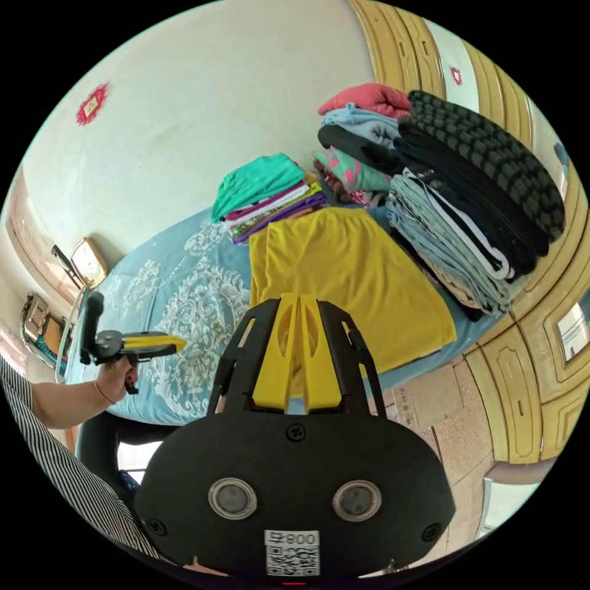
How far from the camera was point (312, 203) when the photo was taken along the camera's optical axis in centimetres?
56.9

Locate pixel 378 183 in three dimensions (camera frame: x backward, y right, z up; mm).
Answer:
(-534, 313, 445)

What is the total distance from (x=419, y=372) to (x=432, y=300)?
19.5cm

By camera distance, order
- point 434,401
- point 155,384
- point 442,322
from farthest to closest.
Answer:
1. point 434,401
2. point 155,384
3. point 442,322

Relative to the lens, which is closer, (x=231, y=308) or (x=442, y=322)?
(x=442, y=322)

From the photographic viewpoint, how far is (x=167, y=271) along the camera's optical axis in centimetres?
70.1

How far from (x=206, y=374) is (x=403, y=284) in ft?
1.705

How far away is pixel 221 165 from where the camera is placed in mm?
803

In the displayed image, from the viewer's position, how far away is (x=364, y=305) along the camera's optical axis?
32.4cm

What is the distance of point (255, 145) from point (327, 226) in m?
0.825

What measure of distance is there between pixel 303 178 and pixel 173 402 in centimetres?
83.6

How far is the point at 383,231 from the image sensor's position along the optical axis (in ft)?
1.438

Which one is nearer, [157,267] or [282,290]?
[282,290]

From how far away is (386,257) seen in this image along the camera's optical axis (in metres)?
0.385

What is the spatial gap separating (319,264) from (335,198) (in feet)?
1.709

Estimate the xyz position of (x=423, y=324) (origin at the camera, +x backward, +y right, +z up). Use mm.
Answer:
(-283, 247, -50)

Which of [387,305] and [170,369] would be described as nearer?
[387,305]

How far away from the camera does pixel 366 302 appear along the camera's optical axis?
1.077ft

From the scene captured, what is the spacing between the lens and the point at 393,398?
77.4 centimetres

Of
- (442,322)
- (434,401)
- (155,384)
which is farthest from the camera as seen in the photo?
(434,401)

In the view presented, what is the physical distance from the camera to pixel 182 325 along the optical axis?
1.616 feet

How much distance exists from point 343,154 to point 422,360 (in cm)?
75.6

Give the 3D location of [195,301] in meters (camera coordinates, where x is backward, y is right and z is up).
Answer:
(-0.537, -0.356, -0.010)
